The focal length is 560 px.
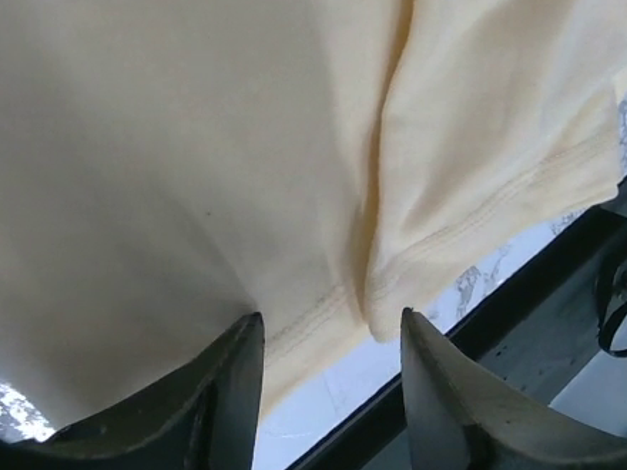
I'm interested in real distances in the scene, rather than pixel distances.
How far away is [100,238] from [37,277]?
1.4 centimetres

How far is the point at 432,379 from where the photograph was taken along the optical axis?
0.10 metres

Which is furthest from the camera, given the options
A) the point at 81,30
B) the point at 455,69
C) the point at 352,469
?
the point at 352,469

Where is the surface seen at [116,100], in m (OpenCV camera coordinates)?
(-0.037, -0.025, 0.107)

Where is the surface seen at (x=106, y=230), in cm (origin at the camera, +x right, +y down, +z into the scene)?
(-4.3, -0.1, 11.7)

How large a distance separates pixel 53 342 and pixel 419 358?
7.8 centimetres

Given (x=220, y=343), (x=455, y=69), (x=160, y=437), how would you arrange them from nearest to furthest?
(x=160, y=437), (x=220, y=343), (x=455, y=69)

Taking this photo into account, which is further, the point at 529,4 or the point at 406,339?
the point at 529,4

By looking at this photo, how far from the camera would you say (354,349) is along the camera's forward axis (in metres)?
0.19

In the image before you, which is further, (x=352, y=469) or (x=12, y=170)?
(x=352, y=469)

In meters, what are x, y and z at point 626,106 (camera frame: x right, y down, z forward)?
(0.139, -0.057, 0.244)

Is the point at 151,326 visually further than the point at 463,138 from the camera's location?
No

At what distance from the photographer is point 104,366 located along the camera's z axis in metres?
0.13

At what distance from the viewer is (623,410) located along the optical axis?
0.54 m

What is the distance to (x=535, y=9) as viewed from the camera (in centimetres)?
15.4

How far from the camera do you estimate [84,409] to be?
0.13 meters

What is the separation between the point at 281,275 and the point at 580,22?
0.371 feet

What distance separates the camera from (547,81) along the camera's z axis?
0.16 m

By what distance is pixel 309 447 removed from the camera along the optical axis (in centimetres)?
20.4

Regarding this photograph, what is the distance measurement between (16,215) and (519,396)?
0.311 ft

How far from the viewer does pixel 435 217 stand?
0.17 meters

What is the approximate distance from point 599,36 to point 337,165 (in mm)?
95

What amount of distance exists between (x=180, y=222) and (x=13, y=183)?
0.117 ft
